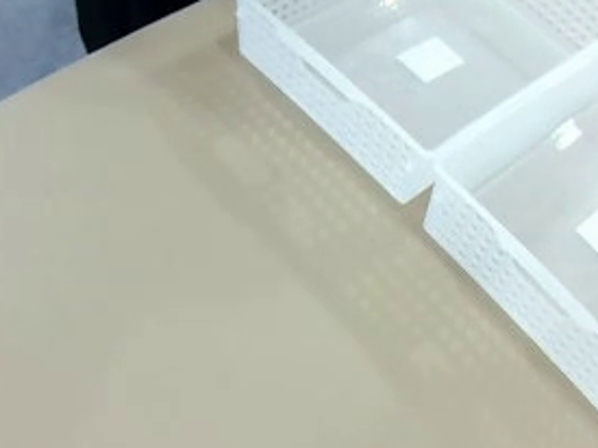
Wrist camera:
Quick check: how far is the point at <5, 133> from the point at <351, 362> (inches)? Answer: Just about 12.2 inches.
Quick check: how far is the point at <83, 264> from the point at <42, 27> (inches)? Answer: Just about 61.5 inches.
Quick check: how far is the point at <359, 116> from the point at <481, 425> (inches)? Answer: Just about 8.9 inches.
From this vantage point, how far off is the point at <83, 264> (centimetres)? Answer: The point at <83, 264> sits about 52.2 centimetres away.
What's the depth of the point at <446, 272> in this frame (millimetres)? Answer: The depth is 558 millimetres.
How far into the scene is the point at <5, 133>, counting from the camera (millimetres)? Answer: It's roughly 572 millimetres from the lens.
